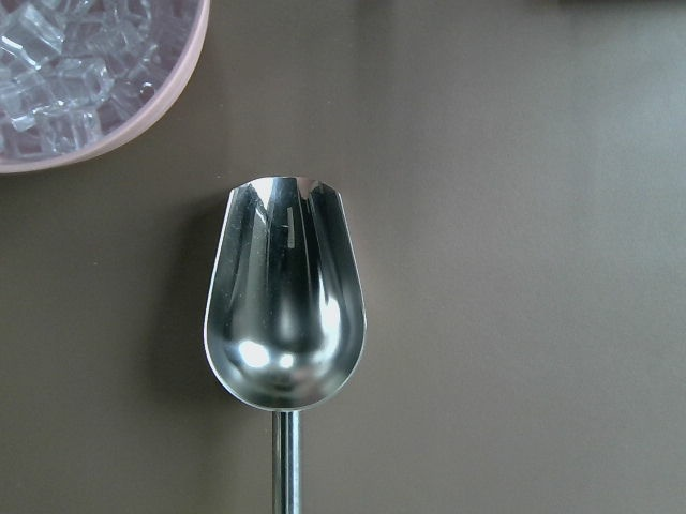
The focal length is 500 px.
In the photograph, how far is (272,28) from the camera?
1.092ft

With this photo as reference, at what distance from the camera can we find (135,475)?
343 mm

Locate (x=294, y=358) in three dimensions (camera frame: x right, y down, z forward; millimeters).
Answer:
(-32, 66, 320)

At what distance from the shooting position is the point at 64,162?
0.237 metres

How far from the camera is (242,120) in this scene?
33.5 centimetres

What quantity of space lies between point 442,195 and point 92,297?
249mm

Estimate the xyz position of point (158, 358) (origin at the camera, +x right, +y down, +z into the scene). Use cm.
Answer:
(-12.8, 7.1, 34.0)

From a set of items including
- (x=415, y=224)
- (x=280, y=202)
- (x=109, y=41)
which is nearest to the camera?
(x=109, y=41)

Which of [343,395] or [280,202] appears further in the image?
[343,395]

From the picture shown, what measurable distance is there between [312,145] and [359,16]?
9.3cm

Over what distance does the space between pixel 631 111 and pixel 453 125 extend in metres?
0.130

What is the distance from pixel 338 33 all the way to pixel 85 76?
16.2 cm

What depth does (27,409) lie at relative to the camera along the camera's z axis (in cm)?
33.5

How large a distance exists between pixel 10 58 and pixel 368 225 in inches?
8.98

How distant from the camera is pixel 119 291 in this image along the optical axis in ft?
1.100

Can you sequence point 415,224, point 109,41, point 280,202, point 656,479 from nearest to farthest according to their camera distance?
1. point 109,41
2. point 280,202
3. point 415,224
4. point 656,479

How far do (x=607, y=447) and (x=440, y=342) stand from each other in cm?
15.1

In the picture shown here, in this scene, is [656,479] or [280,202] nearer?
[280,202]

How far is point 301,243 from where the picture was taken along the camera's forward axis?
32.1cm

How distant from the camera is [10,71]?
0.263 m

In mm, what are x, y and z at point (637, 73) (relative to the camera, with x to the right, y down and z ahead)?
(209, -130, 353)

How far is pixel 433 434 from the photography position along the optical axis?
0.357 meters
